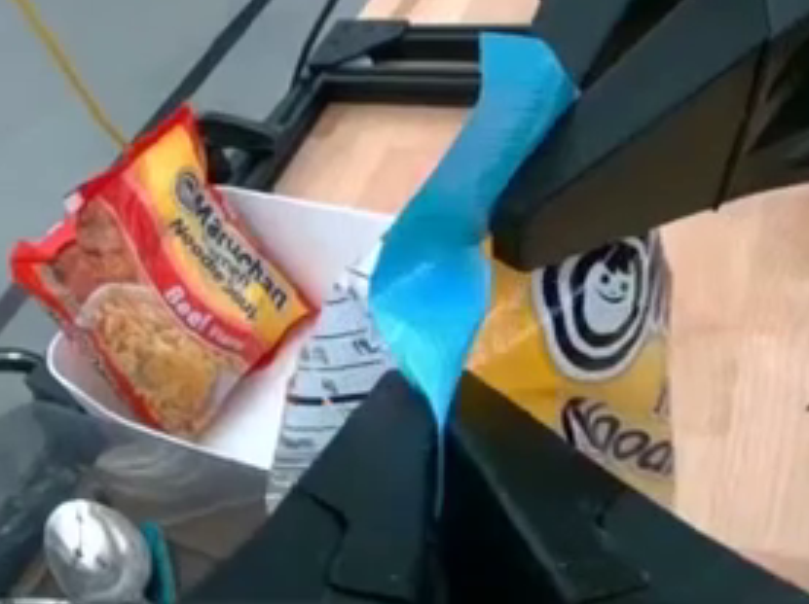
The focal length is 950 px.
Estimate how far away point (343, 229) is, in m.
0.479
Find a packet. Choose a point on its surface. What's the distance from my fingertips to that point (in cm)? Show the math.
Where the fingertips would meet: pixel (416, 399), depth ≈ 11.0 cm
Packet: pixel (150, 272), depth ≈ 45.3 cm
Ahead = object depth - fingertip depth = 45.3 - 11.0 = 34.3 cm
Right of the fingertips ≈ -9.5 cm
Down from the fingertips ≈ -0.1 cm
Total distance = sqrt(ahead^2 + right^2 + down^2) = sqrt(34.3^2 + (-9.5)^2 + (-0.1)^2) = 35.6 cm
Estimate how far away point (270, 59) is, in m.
2.489
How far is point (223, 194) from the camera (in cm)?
49.1
